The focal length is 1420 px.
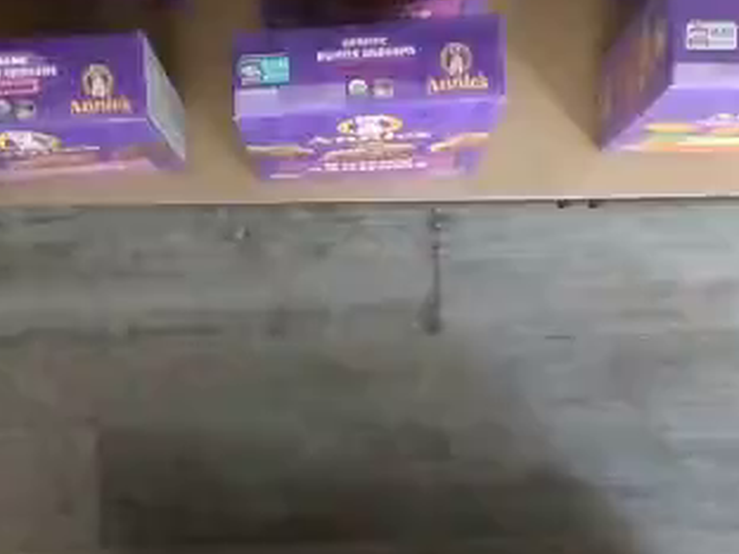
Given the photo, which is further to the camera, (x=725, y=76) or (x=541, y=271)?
(x=541, y=271)

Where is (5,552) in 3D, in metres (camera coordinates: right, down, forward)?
(-0.258, 0.195, 0.994)

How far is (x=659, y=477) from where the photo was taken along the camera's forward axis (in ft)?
3.270

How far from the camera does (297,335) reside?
3.299ft

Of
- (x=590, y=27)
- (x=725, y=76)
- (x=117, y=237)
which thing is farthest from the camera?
(x=117, y=237)

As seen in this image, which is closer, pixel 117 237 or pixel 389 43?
pixel 389 43

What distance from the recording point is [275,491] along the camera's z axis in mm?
997

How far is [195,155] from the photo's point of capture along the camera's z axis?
94.4 centimetres

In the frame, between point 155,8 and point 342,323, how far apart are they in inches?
9.70

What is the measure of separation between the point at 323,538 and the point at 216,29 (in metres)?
0.354

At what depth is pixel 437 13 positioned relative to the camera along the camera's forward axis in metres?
0.889

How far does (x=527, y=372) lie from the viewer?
1.003 meters

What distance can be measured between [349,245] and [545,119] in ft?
0.540

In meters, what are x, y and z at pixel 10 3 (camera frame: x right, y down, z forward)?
(-0.234, -0.177, 0.947)

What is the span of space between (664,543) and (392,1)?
1.371 ft

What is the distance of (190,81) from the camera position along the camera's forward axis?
0.949 m

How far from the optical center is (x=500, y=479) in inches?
39.24

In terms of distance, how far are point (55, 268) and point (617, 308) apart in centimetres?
39.7

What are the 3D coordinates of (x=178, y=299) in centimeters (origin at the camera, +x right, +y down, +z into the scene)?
(-13.5, 1.6, 100.8)

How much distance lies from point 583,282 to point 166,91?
33.9cm

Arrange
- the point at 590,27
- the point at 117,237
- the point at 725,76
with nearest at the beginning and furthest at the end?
the point at 725,76
the point at 590,27
the point at 117,237

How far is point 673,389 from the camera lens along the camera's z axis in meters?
1.002

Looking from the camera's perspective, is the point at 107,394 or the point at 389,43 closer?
the point at 389,43
